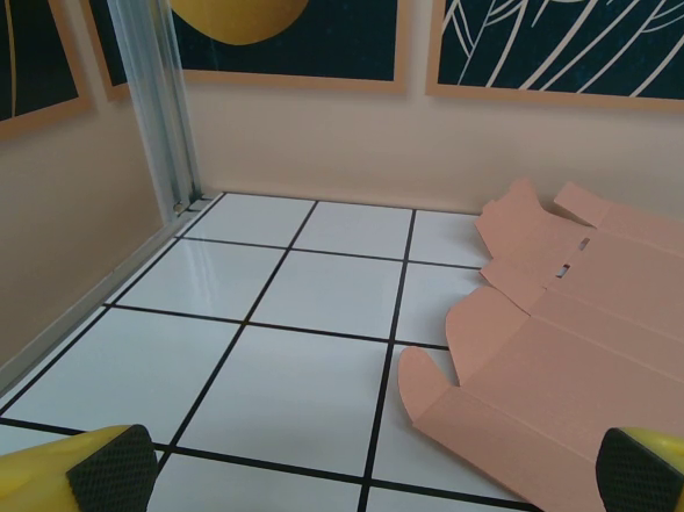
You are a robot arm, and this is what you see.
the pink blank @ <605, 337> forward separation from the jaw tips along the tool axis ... 18.7 cm
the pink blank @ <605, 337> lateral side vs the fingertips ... Right
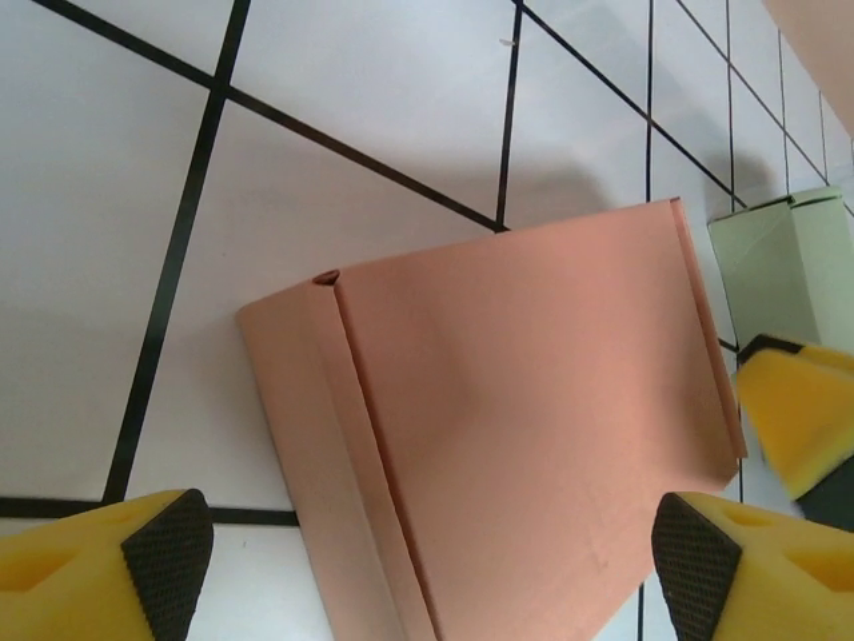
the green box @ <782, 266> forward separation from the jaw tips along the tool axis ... 19.5 cm
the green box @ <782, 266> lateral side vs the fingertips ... Right
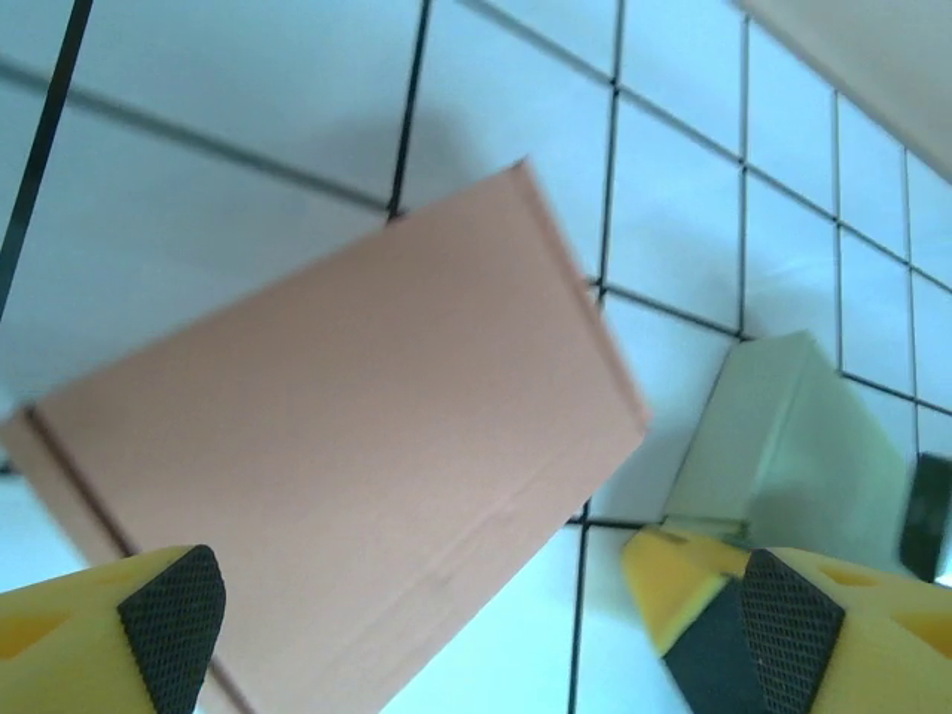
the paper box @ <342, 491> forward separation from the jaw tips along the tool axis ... 5.0 cm
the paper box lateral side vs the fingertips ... Left
